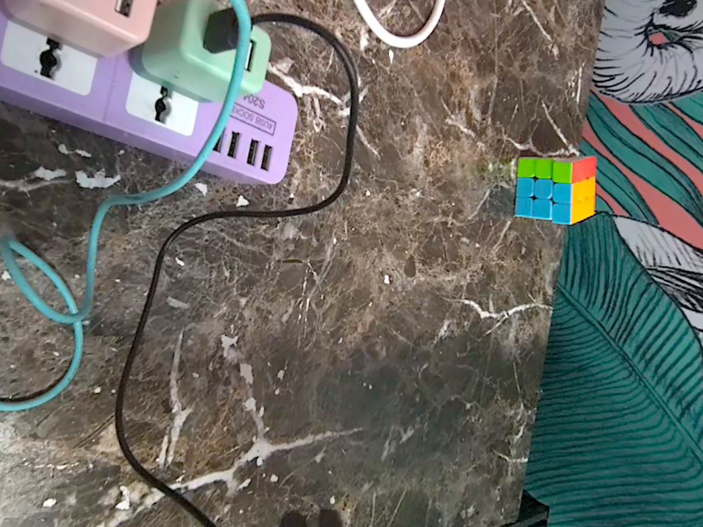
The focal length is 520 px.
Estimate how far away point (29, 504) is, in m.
0.245
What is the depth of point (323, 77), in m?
0.341
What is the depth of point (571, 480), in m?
0.648
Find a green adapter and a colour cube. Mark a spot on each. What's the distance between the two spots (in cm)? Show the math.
Green adapter: at (185, 55), depth ≈ 19.4 cm
Colour cube: at (553, 185), depth ≈ 50.0 cm
Gap across the image ≈ 28.0 cm
Depth gap = 50.0 - 19.4 = 30.6 cm
Straight-line distance = √(gap across the image² + depth gap²) = √(28.0² + 30.6²) = 41.5 cm
